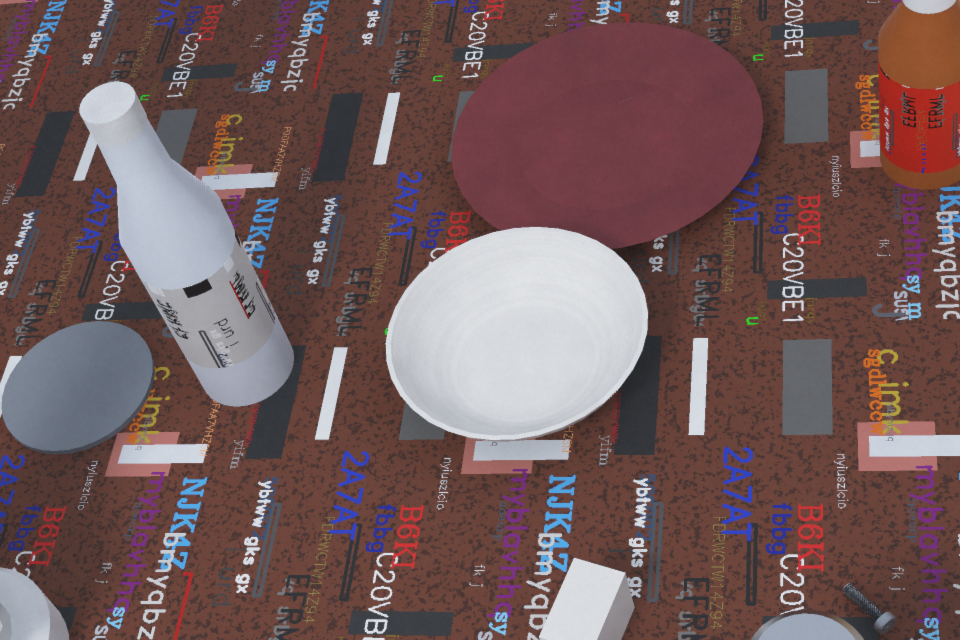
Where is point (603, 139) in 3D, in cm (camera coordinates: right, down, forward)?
(8.1, -11.8, 105.9)

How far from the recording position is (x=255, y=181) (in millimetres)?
1107

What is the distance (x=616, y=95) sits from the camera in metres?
1.082

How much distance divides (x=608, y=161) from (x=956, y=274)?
23.3 cm

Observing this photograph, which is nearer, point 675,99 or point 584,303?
point 584,303

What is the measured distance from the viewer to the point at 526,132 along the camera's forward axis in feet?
3.535

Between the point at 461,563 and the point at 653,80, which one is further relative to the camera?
the point at 653,80

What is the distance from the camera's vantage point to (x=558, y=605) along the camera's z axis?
82.0cm

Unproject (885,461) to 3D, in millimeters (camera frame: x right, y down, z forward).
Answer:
(219, 76, 875)

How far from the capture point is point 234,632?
892 mm

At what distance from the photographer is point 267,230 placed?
107.6cm

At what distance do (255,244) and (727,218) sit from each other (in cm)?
30.9

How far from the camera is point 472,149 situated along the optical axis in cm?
106.5

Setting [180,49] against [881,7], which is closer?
[881,7]

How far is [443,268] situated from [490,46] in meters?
0.230

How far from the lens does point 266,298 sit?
0.962 m

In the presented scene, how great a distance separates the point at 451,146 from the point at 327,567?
32.1cm
